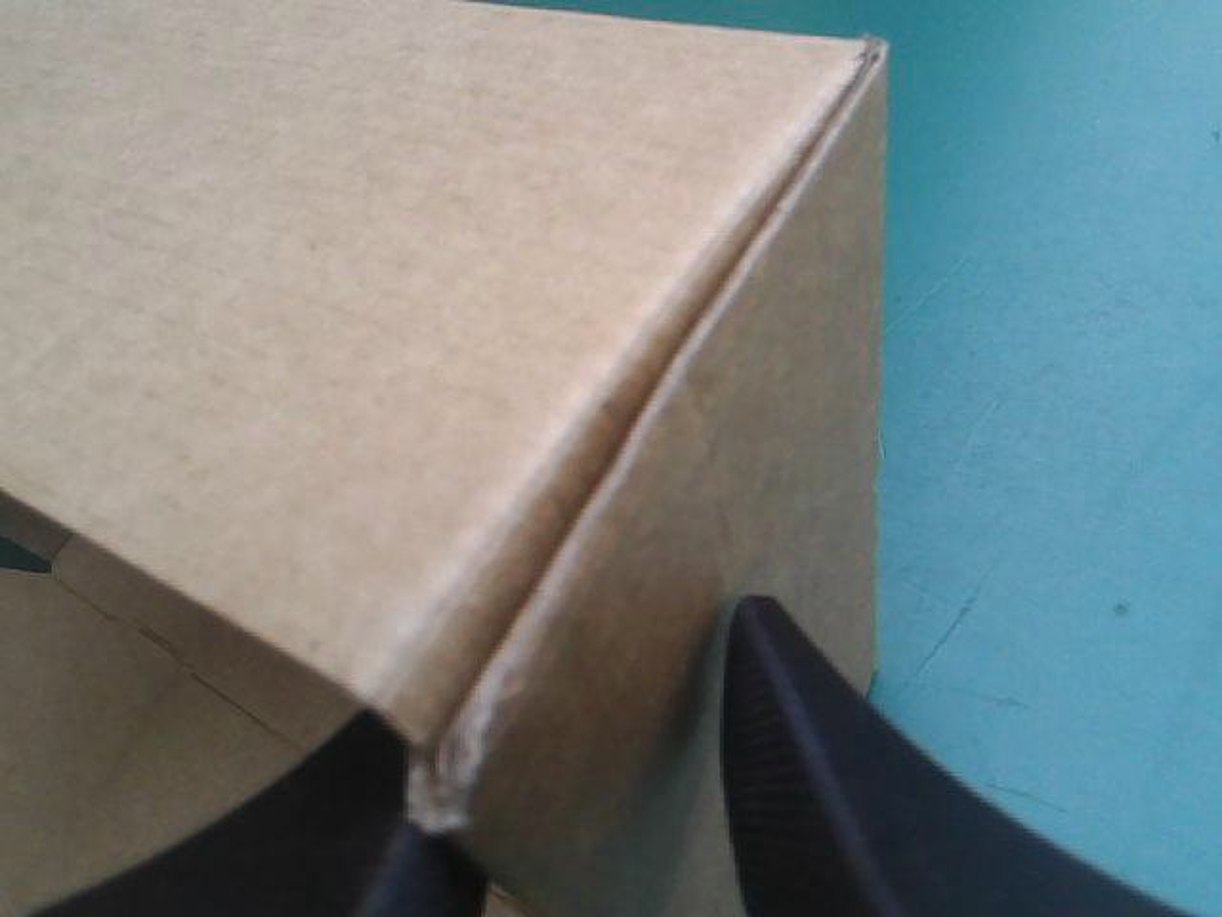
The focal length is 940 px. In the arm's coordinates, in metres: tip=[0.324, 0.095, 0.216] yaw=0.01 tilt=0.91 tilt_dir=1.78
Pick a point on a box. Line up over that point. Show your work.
Box: at (382, 289)
Going straight down, the gripper lands at: (619, 662)
Gap right in the image ≈ -0.014 m
Gap up in the image ≈ 0.026 m
Image right, in the arm's axes = (cos(yaw), sin(yaw)) = (cos(0.01), sin(0.01)) = (1.000, 0.010)
Image up, in the arm's axes = (-sin(yaw), cos(yaw)) = (-0.010, 1.000)
Move = gap right × image right + gap up × image up = -0.014 × (1.000, 0.010) + 0.026 × (-0.010, 1.000) = (-0.014, 0.026) m
New position = tip + move = (0.324, 0.095) + (-0.014, 0.026) = (0.310, 0.121) m
Distance to move = √((-0.014)² + 0.026²) = 0.030 m
Already lined up (within 0.02 m)? 0.030 ≥ 0.02, so no
